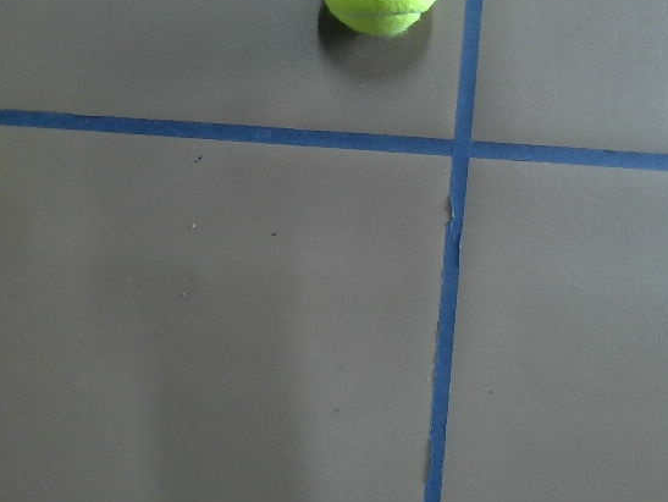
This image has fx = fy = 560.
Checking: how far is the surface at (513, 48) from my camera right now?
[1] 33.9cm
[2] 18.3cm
1

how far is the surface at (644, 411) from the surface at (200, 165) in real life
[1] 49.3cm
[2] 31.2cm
2

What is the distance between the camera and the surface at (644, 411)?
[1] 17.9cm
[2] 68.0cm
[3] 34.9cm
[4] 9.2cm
3

